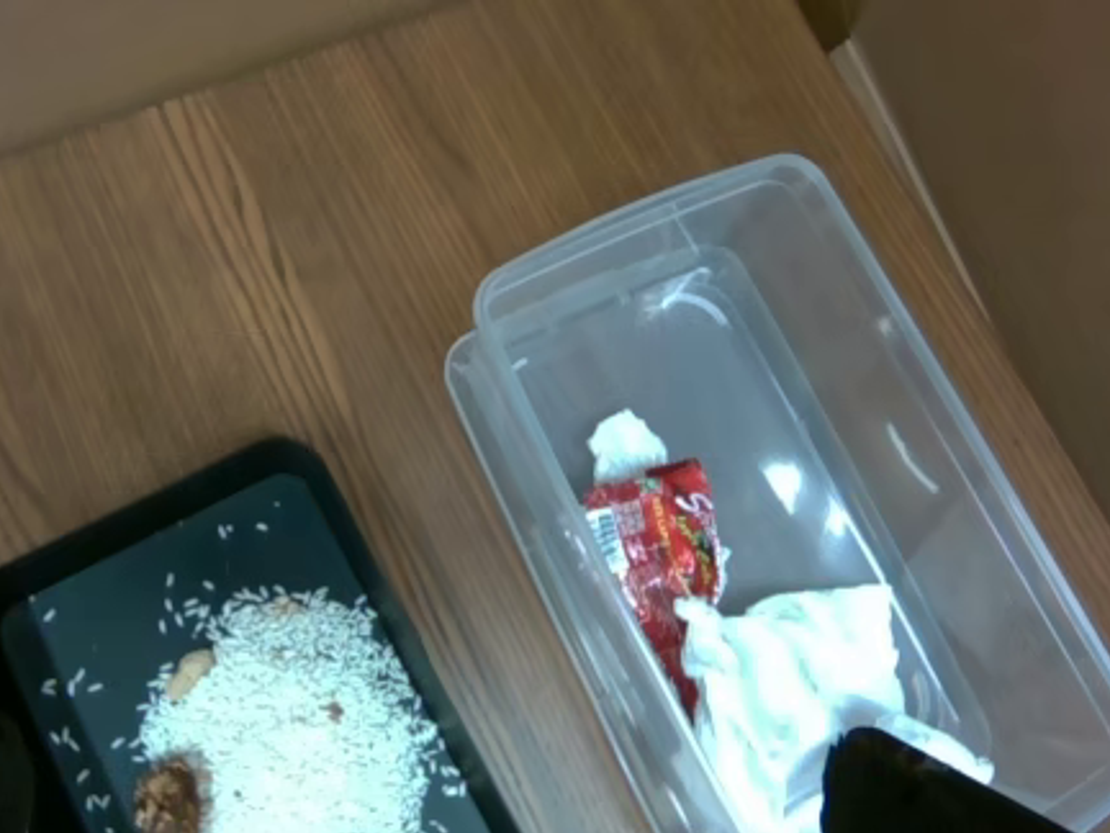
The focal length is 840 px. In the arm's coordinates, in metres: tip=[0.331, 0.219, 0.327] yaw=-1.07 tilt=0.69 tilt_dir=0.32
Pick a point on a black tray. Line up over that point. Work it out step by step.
Black tray: pixel (60, 615)
Going straight down, the gripper lands at: (333, 679)
Offset right in the image ≈ -0.132 m
Offset up in the image ≈ 0.029 m
Image right, in the arm's axes = (cos(yaw), sin(yaw)) = (cos(-1.07), sin(-1.07)) = (0.480, -0.877)
Image up, in the arm's axes = (-sin(yaw), cos(yaw)) = (0.877, 0.480)
Move = offset right × image right + offset up × image up = -0.132 × (0.480, -0.877) + 0.029 × (0.877, 0.480) = (-0.038, 0.130) m
Goal = tip + move = (0.331, 0.219) + (-0.038, 0.130) = (0.293, 0.349) m
Length of the move = √((-0.038)² + 0.130²) = 0.135 m
Lined up already (within 0.02 m)? 0.135 ≥ 0.02, so no
